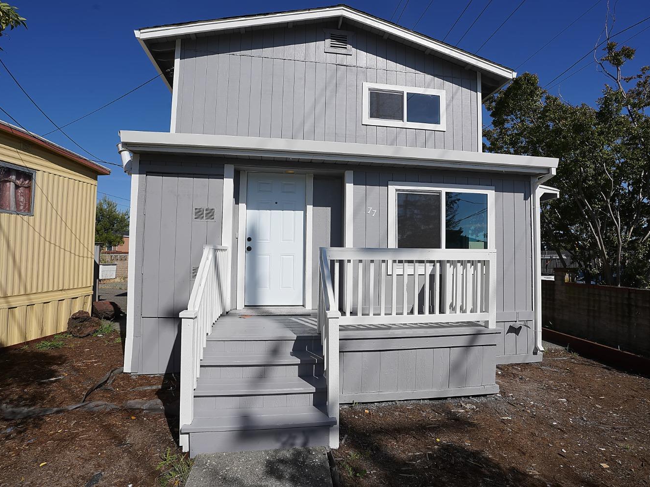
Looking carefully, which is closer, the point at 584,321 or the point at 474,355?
the point at 474,355

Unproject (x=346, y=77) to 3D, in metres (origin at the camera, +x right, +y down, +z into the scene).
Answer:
(0.34, -2.62, 5.44)

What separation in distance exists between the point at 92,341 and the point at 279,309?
342cm

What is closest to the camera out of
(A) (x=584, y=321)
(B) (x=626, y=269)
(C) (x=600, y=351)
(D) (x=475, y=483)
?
(D) (x=475, y=483)

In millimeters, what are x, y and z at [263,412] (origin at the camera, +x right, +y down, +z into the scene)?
(-505, 1391, 2843)

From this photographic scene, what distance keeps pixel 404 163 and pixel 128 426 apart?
421 centimetres

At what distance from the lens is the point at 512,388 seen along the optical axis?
4.05 m

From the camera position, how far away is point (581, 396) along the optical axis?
388cm

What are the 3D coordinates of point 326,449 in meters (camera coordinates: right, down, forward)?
(0.01, 1.62, 2.72)

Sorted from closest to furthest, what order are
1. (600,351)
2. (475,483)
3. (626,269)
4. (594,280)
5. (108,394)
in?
(475,483)
(108,394)
(600,351)
(626,269)
(594,280)

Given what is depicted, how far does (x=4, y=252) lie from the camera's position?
5.21 m

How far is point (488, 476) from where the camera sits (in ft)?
8.03

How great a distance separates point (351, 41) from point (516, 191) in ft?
11.4

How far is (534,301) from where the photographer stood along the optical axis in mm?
5070

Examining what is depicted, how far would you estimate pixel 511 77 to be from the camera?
582 cm

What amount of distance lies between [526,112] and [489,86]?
4154 mm

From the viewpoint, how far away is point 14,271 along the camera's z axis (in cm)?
534

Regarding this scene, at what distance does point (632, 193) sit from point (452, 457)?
7.80 metres

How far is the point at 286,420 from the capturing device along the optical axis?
2.74 m

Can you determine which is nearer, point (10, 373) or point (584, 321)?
point (10, 373)

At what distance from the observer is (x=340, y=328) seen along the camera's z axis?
354 centimetres

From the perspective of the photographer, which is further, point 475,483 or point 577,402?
point 577,402

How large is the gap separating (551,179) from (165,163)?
7912 millimetres
